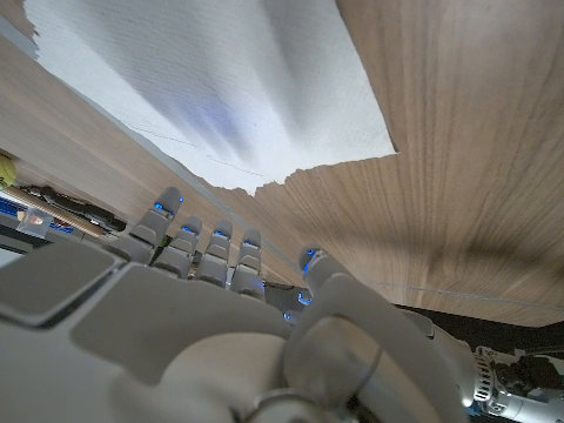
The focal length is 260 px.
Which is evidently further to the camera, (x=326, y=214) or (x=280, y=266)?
(x=280, y=266)

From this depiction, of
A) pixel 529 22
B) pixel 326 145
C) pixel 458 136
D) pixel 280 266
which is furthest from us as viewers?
pixel 280 266

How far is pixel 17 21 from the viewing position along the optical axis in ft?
0.48

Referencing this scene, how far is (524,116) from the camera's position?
15.3 cm

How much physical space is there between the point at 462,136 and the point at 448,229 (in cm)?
14.0

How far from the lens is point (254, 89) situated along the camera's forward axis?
0.17 meters

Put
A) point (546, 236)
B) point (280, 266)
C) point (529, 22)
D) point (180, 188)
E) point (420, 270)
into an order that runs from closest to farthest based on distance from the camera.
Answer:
point (529, 22) → point (546, 236) → point (180, 188) → point (420, 270) → point (280, 266)

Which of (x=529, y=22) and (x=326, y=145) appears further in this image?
(x=326, y=145)

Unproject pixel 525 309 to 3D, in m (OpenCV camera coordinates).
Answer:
(0.431, 0.163, 0.505)

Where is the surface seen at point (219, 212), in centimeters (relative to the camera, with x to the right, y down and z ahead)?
(-9.6, 0.1, 38.2)

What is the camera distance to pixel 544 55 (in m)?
0.12

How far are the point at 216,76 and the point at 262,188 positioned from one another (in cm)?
13.6

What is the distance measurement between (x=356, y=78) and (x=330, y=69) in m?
0.01

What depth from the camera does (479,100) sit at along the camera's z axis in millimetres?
148

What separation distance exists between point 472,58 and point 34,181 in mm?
802

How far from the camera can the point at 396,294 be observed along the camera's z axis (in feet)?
2.05

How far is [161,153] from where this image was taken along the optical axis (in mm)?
257

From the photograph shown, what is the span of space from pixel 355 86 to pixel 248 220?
26.0 cm

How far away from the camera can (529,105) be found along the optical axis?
5.76 inches

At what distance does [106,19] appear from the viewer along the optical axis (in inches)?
5.45

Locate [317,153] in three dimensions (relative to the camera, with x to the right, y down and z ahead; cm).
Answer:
(2.7, -4.2, 21.0)

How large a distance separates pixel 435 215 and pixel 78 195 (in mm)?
703

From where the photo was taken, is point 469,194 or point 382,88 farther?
point 469,194
